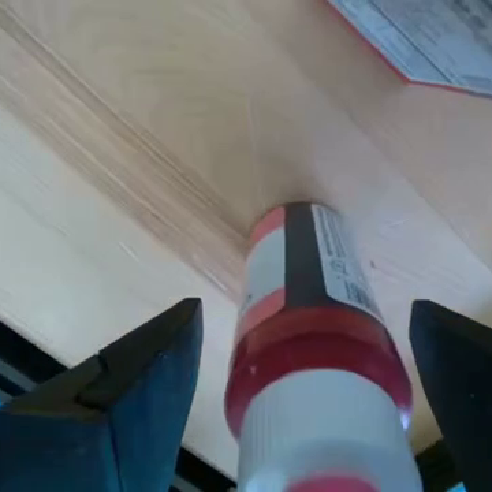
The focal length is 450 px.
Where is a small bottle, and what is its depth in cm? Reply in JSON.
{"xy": [308, 340], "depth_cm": 7.4}
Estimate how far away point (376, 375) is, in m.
0.072
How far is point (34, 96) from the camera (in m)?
0.132
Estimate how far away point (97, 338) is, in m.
0.166
